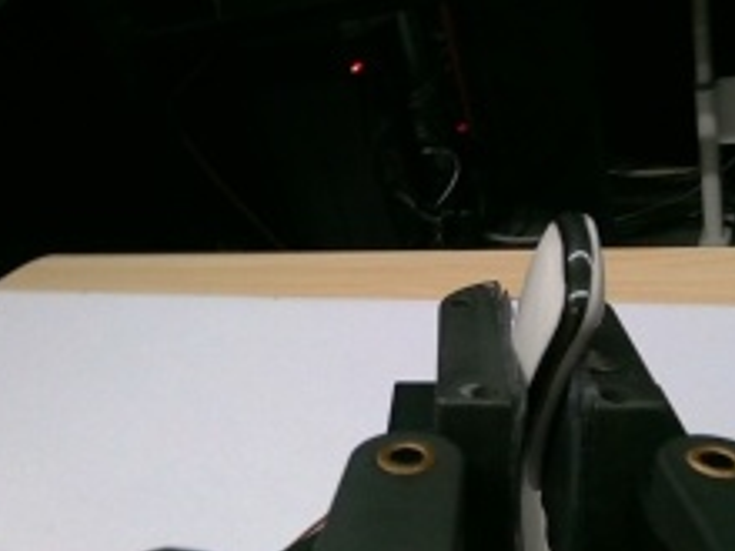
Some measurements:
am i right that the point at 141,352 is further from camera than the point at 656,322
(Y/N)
Y
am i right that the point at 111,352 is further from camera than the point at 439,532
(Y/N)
Y
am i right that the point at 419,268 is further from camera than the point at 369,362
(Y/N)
Y
